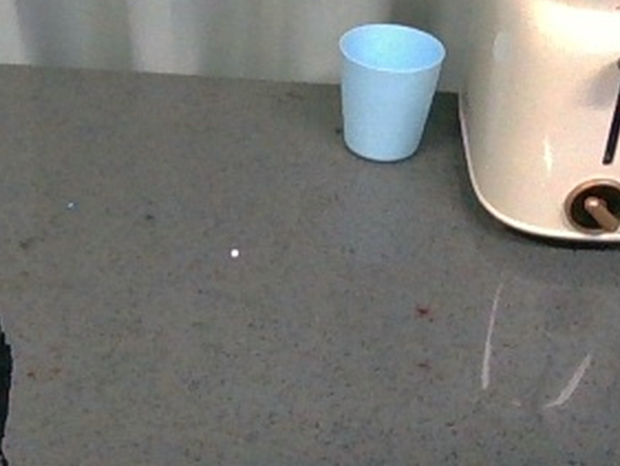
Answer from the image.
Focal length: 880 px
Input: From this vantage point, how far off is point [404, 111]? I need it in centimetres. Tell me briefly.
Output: Point [404, 111] lies at roughly 63.8 cm from the camera.
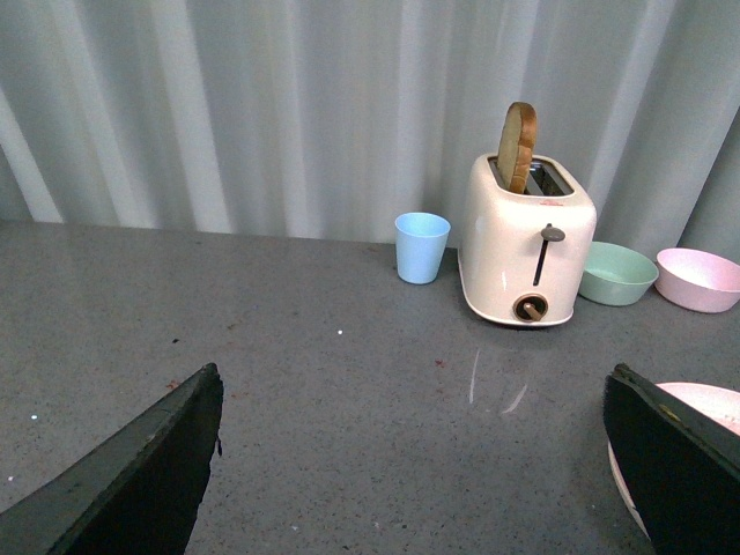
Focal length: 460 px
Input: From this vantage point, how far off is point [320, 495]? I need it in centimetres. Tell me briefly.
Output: Point [320, 495] lies at roughly 37.7 cm from the camera.
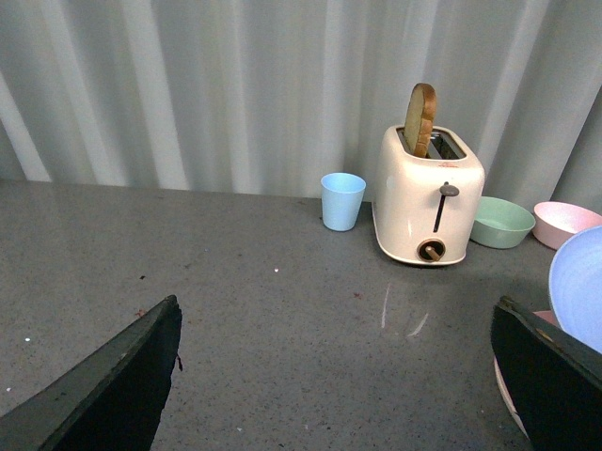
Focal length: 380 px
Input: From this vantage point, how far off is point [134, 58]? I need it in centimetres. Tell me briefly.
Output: Point [134, 58] lies at roughly 65.7 cm from the camera.
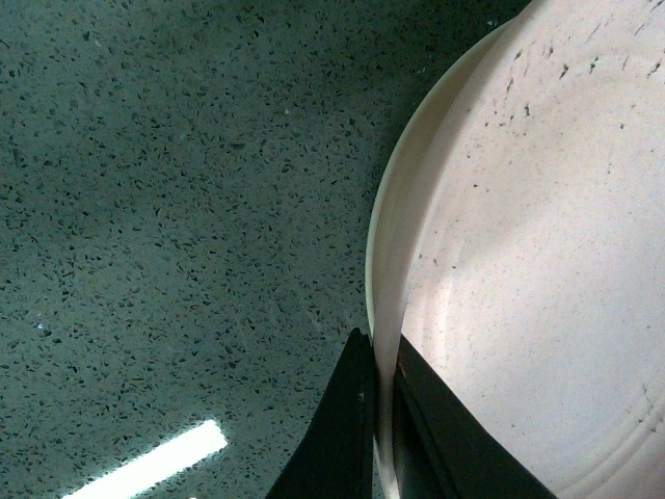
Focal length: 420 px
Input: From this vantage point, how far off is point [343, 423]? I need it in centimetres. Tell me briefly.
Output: Point [343, 423] lies at roughly 6.9 cm from the camera.
